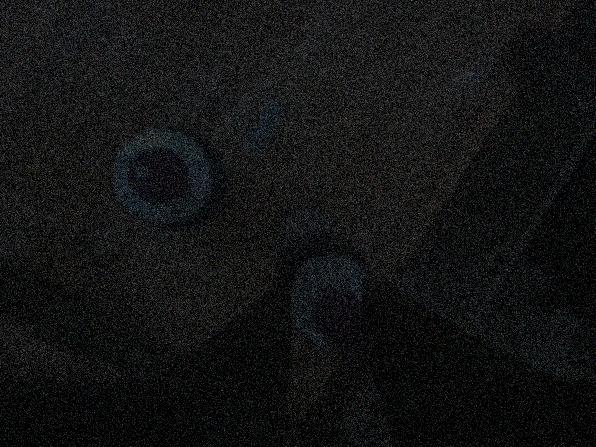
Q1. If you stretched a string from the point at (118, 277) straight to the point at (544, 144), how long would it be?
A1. Approximately 0.259 meters.

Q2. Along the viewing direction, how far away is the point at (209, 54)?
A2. The depth is 0.209 meters.

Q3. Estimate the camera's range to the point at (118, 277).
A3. Estimated at 0.211 meters.

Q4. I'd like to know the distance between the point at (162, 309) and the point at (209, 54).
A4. That's roughly 0.138 meters.

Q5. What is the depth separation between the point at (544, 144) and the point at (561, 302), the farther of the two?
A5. Something like 0.354 meters.

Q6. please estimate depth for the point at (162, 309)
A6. It's 0.216 meters away.

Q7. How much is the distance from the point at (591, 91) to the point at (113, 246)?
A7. Estimated: 0.288 meters.

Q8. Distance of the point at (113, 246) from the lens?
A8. Estimated at 0.209 meters.

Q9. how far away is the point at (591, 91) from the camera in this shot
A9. About 0.239 meters from the camera.

